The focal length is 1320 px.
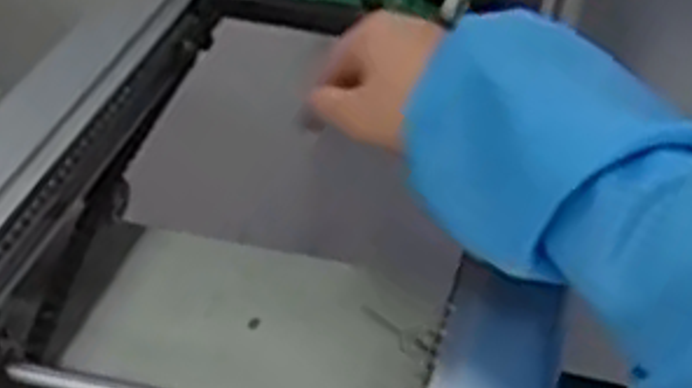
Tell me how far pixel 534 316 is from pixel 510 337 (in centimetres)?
1.5

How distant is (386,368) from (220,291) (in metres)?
0.11

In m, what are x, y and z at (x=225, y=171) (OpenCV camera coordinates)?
(-0.125, -0.023, 1.385)

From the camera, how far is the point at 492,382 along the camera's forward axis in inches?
20.15

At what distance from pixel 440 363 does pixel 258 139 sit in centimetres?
82.6

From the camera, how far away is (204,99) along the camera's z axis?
133.1 centimetres

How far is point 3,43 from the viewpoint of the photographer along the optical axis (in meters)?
1.49

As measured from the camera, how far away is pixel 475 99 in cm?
51.4

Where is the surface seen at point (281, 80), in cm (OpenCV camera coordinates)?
(-6.1, -10.9, 126.8)

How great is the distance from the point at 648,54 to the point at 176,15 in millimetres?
880

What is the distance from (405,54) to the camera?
0.59m

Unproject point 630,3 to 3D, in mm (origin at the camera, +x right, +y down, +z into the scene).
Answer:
(308, -207, 1418)

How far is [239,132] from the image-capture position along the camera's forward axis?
1345mm

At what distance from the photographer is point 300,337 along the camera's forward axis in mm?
708

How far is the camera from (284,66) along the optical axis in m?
1.26

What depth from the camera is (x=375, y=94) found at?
1.933 ft
